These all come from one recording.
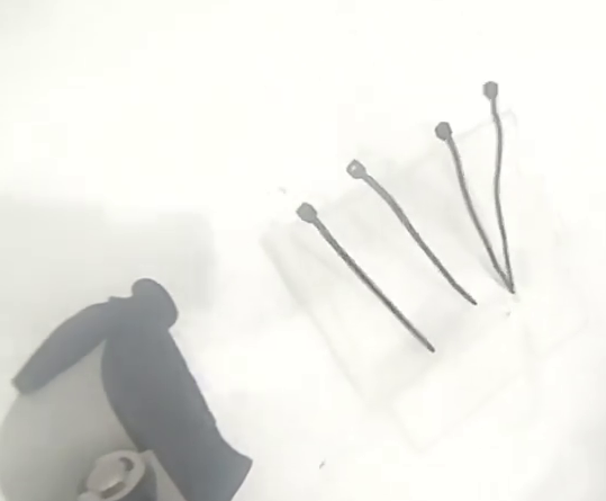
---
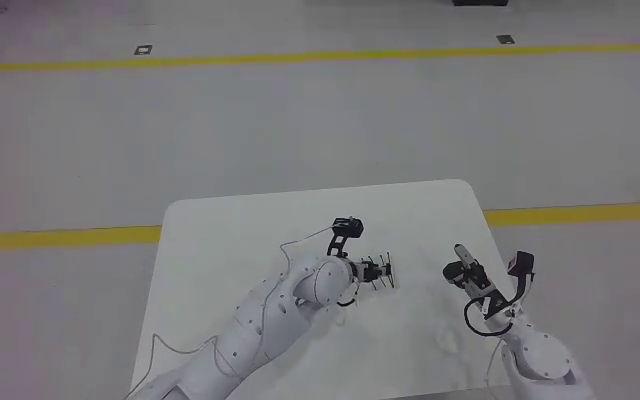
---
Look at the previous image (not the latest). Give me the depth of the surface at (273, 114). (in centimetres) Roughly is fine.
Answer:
20
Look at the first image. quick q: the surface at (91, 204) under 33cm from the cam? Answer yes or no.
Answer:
yes
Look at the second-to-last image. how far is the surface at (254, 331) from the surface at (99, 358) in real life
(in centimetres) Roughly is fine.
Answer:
10
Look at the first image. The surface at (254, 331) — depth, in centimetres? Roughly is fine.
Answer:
20
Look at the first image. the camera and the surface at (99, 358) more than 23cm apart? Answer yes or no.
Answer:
no
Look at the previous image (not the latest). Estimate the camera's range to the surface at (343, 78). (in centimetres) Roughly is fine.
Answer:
21
